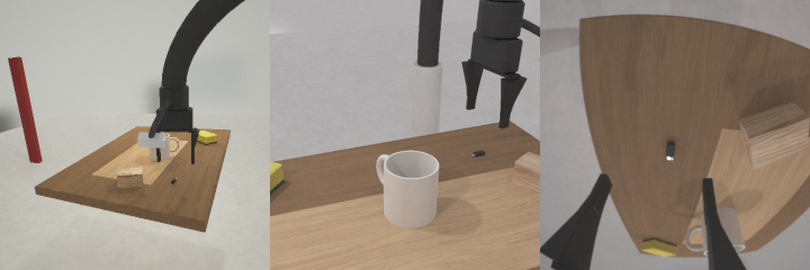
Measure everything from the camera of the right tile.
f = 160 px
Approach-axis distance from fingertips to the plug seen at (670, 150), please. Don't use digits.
Six centimetres.
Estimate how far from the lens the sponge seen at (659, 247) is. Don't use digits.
Thirty-four centimetres.
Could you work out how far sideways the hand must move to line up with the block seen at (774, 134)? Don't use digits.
Twelve centimetres to the right.
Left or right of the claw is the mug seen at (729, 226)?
Right.
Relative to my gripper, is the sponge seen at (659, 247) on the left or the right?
Left.
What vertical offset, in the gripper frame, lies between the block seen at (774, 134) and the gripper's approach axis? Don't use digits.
Three centimetres up.
